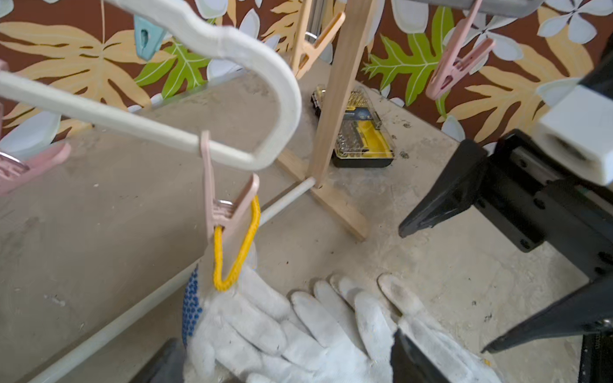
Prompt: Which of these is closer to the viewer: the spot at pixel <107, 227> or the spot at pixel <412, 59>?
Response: spot at pixel <107, 227>

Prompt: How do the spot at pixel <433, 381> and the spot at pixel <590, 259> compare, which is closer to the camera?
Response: spot at pixel <433, 381>

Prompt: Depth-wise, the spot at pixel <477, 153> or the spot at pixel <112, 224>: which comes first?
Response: spot at pixel <477, 153>

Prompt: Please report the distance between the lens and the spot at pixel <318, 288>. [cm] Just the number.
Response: 36.1

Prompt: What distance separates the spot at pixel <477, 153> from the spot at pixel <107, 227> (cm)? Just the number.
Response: 40.6

